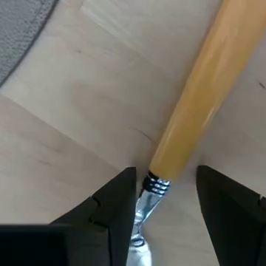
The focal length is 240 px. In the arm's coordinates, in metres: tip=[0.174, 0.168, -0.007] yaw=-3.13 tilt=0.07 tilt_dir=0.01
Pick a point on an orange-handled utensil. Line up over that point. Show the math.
Orange-handled utensil: pixel (216, 74)
Where the gripper would land: (165, 175)
Gap right in the image ≈ 0.016 m
Gap up in the image ≈ 0.046 m
Image right, in the arm's axes = (cos(yaw), sin(yaw)) = (cos(-3.13), sin(-3.13)) = (-1.000, -0.012)
Image up, in the arm's axes = (-sin(yaw), cos(yaw)) = (0.012, -1.000)
Move = gap right × image right + gap up × image up = 0.016 × (-1.000, -0.012) + 0.046 × (0.012, -1.000) = (-0.015, -0.046) m
Goal = tip + move = (0.174, 0.168) + (-0.015, -0.046) = (0.159, 0.122) m
Distance to move = √((-0.015)² + (-0.046)²) = 0.048 m
Already lined up (within 0.02 m)? 0.048 ≥ 0.02, so no
